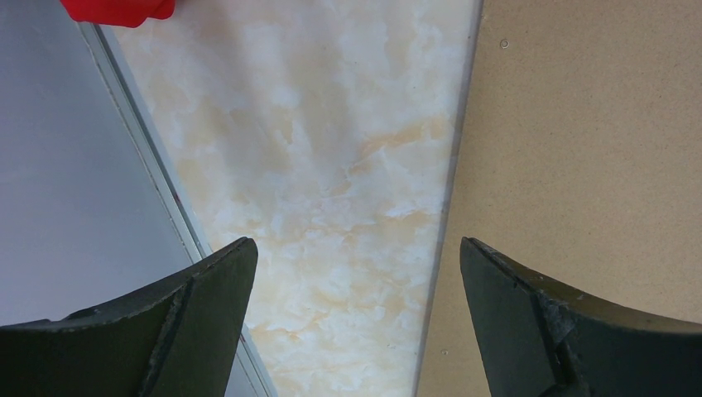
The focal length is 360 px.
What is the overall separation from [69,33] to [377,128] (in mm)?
223

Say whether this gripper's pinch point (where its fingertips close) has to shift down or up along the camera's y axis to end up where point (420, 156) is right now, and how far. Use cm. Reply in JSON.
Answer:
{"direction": "up", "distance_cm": 4.3}

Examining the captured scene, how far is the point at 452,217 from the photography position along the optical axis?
21.2 centimetres

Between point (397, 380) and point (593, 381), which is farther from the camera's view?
point (397, 380)

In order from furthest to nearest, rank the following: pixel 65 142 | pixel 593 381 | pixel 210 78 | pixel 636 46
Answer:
pixel 65 142, pixel 210 78, pixel 636 46, pixel 593 381

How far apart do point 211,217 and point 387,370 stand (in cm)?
16.6

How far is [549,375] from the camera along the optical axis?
0.079 metres

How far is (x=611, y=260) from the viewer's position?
207 mm

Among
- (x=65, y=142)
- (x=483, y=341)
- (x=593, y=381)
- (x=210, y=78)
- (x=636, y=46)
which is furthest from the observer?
(x=65, y=142)

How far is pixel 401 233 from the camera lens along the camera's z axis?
221mm

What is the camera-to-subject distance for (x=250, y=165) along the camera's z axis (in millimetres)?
221

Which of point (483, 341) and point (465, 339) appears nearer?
point (483, 341)

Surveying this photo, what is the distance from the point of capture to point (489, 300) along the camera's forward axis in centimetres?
11.5

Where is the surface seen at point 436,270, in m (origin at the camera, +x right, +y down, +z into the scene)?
(0.051, 0.045, 0.227)

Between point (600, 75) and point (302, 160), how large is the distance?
163 mm

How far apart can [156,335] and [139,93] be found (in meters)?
0.205

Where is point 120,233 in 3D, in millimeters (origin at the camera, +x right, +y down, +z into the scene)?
(-167, 25, 250)

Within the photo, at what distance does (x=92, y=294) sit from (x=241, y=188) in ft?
0.383

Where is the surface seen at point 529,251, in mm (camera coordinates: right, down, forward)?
(103, 32, 212)

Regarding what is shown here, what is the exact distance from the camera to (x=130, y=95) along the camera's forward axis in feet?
0.814

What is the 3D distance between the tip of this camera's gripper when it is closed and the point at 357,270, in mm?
91

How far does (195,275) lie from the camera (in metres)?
0.098

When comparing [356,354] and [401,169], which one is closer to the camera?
[401,169]

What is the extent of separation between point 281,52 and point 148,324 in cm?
16.1

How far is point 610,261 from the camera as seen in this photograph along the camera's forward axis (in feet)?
0.678

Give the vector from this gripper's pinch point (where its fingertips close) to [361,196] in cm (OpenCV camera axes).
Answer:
(0.3, -2.1, 6.8)

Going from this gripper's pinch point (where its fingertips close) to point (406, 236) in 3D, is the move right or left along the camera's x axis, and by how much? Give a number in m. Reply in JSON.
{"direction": "right", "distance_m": 0.031}
